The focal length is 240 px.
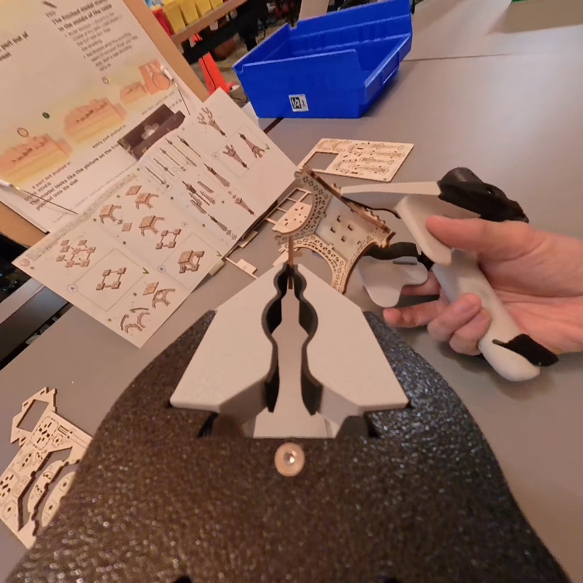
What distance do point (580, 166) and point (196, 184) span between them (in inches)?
18.28

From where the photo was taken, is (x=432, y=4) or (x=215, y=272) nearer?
(x=215, y=272)

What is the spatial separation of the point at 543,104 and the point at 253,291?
518 millimetres

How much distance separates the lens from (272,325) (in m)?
0.104

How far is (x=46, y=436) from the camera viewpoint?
0.277 meters

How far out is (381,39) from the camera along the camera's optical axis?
499 millimetres

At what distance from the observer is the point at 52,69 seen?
0.965ft

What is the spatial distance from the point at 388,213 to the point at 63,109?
1.393 ft

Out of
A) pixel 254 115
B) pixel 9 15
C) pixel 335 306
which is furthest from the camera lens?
pixel 254 115

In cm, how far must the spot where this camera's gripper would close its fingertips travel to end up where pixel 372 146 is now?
36.0

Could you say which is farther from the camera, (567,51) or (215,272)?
(567,51)

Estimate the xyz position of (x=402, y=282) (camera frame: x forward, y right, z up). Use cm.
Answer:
(20.6, 9.4, 0.8)

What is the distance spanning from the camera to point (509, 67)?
419 mm

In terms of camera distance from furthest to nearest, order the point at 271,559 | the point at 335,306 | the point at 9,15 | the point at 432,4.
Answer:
the point at 432,4
the point at 9,15
the point at 335,306
the point at 271,559

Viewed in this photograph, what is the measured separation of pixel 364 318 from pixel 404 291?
14.9cm

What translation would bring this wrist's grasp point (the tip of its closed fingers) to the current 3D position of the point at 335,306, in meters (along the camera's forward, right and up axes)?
(-0.053, 0.018, -0.021)

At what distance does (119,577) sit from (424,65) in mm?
754

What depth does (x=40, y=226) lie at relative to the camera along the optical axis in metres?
0.298

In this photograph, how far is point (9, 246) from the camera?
0.599 meters

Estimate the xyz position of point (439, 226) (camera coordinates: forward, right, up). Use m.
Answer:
(0.153, 0.093, 0.041)

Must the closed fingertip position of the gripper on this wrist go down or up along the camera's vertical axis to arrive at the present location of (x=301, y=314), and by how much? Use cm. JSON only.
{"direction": "down", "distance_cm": 2.5}

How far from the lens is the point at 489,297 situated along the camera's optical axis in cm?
17.2

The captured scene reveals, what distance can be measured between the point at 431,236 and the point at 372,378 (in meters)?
0.124

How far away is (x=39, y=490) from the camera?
0.807 ft

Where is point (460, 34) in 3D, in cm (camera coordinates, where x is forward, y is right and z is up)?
(53.6, 37.1, 56.4)

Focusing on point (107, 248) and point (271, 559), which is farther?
point (107, 248)

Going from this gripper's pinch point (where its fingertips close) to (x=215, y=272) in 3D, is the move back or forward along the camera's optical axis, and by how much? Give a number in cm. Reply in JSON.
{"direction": "forward", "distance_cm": 19.8}
